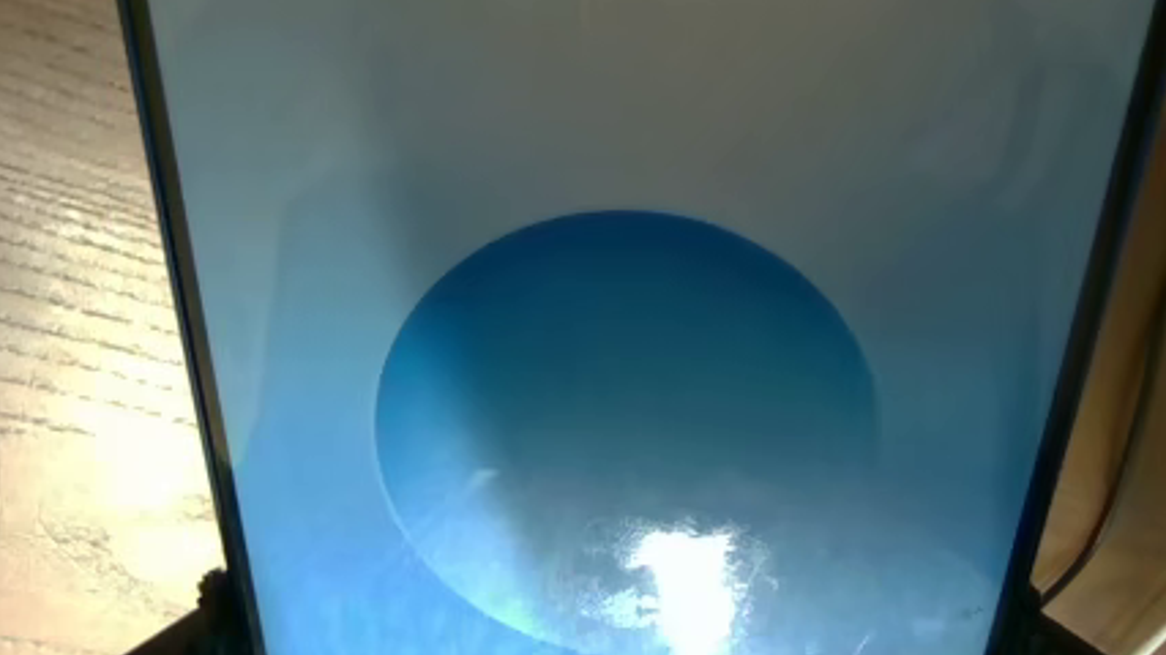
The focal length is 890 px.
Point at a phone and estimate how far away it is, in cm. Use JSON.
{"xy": [648, 137], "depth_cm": 6.9}
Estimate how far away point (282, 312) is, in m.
0.075
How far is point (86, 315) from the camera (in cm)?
21.5
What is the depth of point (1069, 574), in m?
0.413
